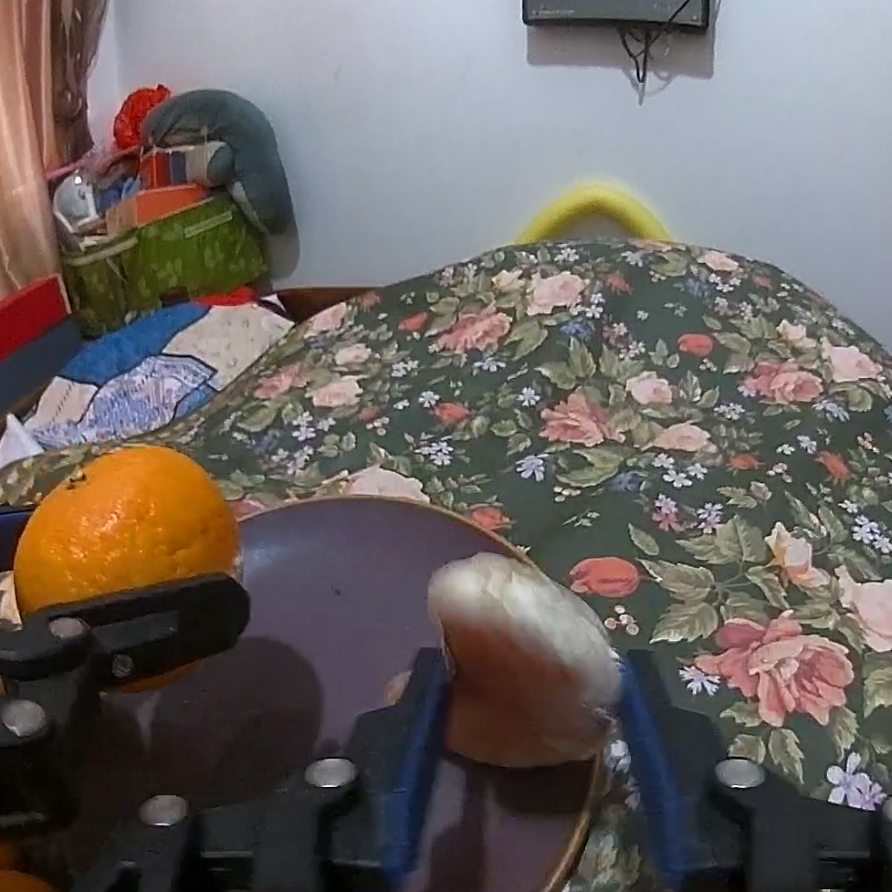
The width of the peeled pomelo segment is 3 centimetres.
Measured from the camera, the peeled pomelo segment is 11 centimetres away.
